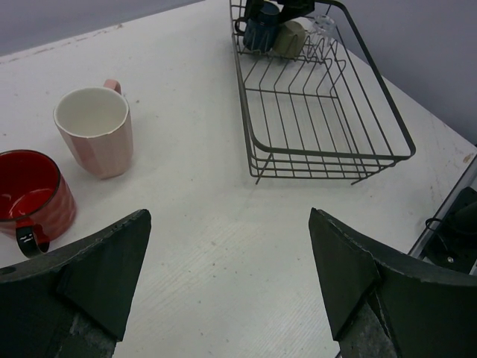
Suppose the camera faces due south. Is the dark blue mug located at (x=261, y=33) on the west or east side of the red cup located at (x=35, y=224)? west
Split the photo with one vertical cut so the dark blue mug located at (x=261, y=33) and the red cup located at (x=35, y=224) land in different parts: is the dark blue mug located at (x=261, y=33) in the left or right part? right
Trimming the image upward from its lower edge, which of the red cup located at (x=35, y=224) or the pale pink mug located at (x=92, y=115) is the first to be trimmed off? the red cup
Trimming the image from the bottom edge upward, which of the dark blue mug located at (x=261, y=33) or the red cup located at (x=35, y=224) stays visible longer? the dark blue mug
